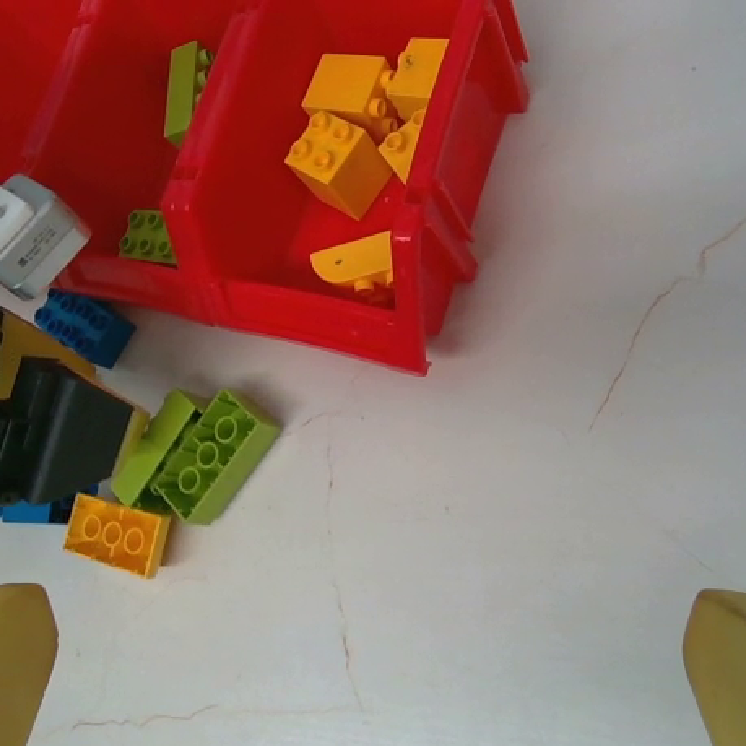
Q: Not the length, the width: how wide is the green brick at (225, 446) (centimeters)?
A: The green brick at (225, 446): about 4.0 cm.
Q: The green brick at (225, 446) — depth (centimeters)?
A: It's about 32.0 cm away.
